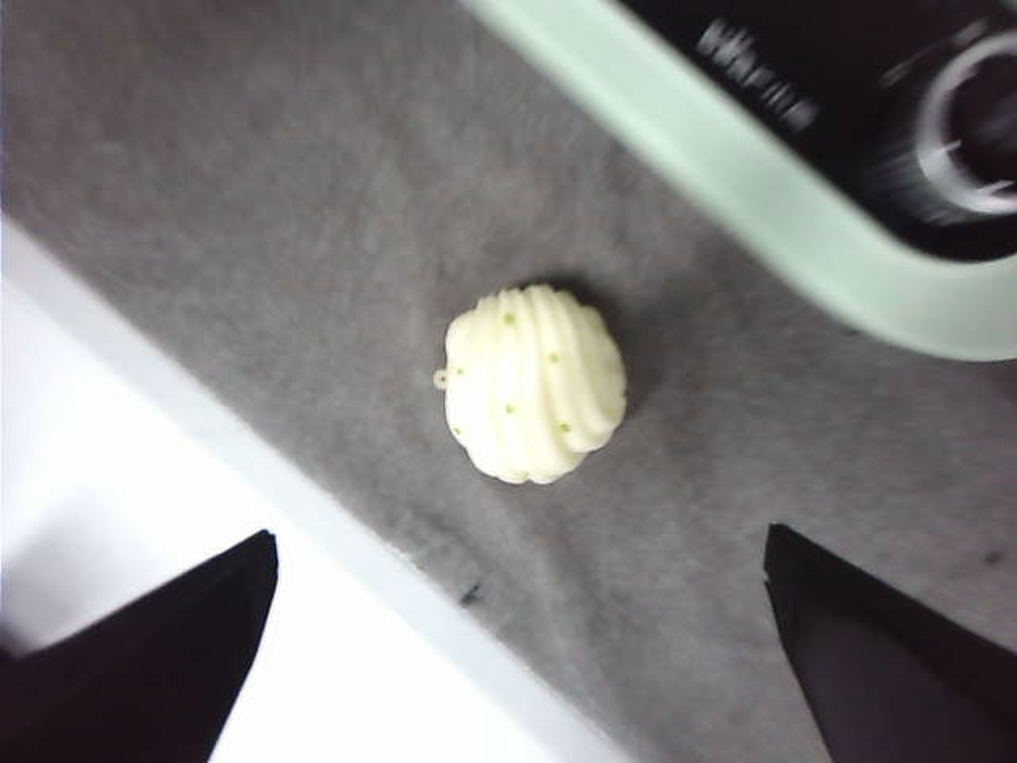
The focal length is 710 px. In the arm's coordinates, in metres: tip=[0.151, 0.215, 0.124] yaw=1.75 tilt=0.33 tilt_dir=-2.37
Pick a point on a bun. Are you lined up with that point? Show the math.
Bun: at (536, 383)
Spot straight below the gripper: (575, 458)
Error right in the image ≈ -0.012 m
Error up in the image ≈ 0.020 m
Image right, in the arm's axes = (cos(yaw), sin(yaw)) = (cos(1.75), sin(1.75)) = (-0.178, 0.984)
Image up, in the arm's axes = (-sin(yaw), cos(yaw)) = (-0.984, -0.178)
Move = error right × image right + error up × image up = -0.012 × (-0.178, 0.984) + 0.020 × (-0.984, -0.178) = (-0.018, -0.015) m
New position = tip + move = (0.151, 0.215) + (-0.018, -0.015) = (0.133, 0.200) m
Distance to move = √((-0.018)² + (-0.015)²) = 0.023 m
Lined up (within 0.02 m)? 0.023 ≥ 0.02, so no
